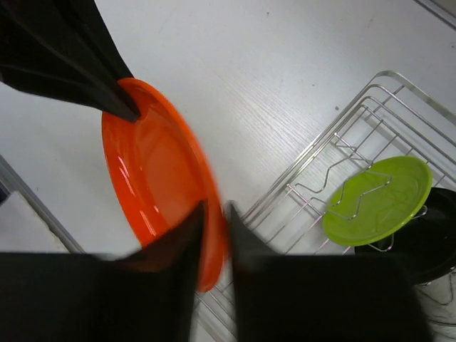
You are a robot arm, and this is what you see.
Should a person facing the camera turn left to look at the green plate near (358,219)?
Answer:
Yes
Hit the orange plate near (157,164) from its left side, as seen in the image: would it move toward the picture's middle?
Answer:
Yes
